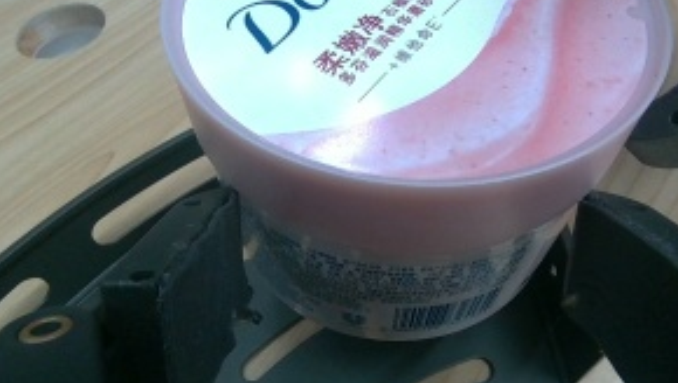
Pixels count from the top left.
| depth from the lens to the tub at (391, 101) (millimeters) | 75 |
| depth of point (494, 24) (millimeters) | 83 |
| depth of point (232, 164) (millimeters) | 81 |
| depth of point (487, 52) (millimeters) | 80 |
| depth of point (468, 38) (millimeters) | 81 |
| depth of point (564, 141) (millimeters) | 70 |
